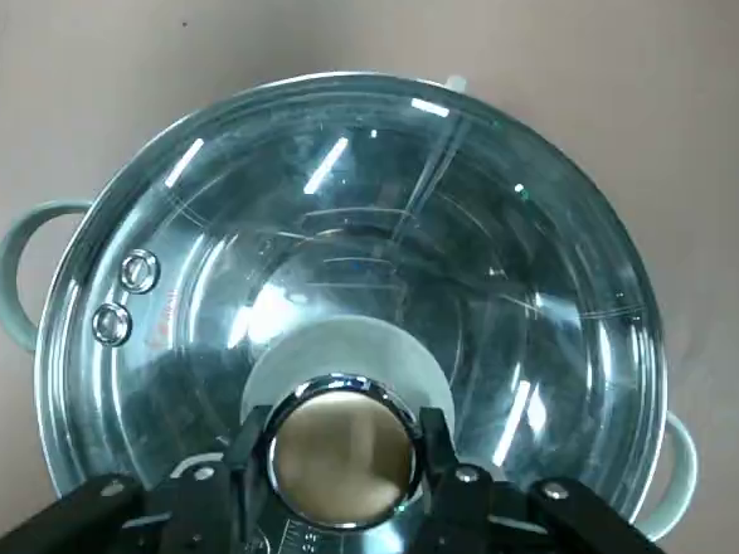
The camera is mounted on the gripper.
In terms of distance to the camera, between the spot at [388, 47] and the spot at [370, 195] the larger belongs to the spot at [388, 47].
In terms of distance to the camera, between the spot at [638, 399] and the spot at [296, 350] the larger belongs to the spot at [638, 399].
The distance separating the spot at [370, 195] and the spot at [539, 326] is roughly 0.088 meters.
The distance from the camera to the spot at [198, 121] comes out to 0.177 meters.
